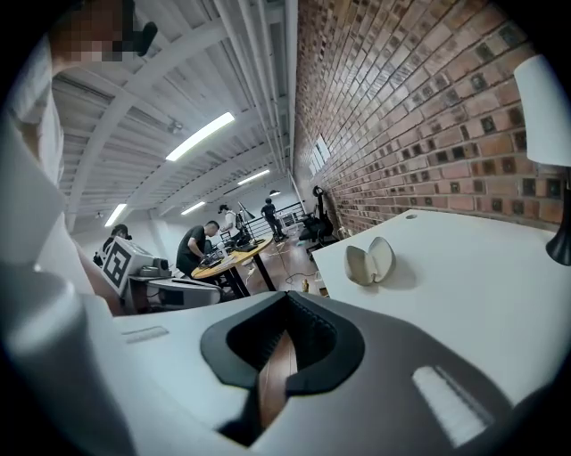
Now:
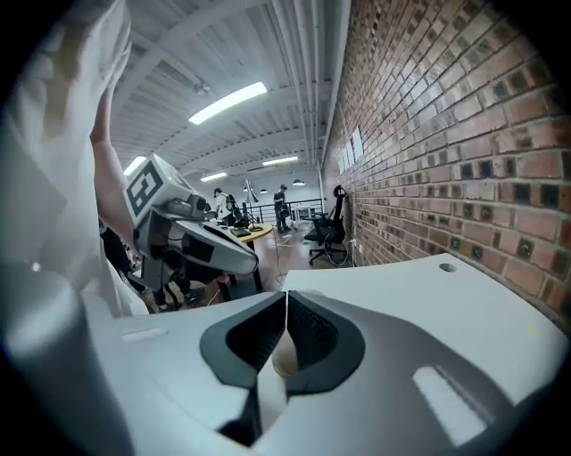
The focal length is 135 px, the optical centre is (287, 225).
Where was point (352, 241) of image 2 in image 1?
[341, 229]
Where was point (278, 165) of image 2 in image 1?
[252, 181]
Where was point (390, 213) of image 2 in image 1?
[364, 196]
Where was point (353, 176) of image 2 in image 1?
[326, 175]
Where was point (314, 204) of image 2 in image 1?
[295, 208]
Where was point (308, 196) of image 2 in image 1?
[288, 202]
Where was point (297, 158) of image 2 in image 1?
[269, 170]
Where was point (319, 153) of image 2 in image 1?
[287, 161]
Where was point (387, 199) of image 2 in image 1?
[359, 187]
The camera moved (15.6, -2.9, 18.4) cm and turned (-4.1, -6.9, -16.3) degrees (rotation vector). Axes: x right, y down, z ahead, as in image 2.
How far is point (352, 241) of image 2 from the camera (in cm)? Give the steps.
In image 1: (341, 229)
Lens distortion: small
Corrected for the turn = (341, 229) rotated by (4.1, 6.9, 16.3) degrees = (358, 238)
Parallax in x = 358 − 352 = 6 px, too small to triangulate
Depth ≈ 169.2 cm
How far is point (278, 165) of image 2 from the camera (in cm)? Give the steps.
In image 1: (252, 181)
Lens distortion: small
Corrected for the turn = (252, 181) rotated by (4.1, 6.9, 16.3) degrees = (283, 165)
Parallax in x = 283 − 278 = 5 px, too small to triangulate
Depth ≈ 413.9 cm
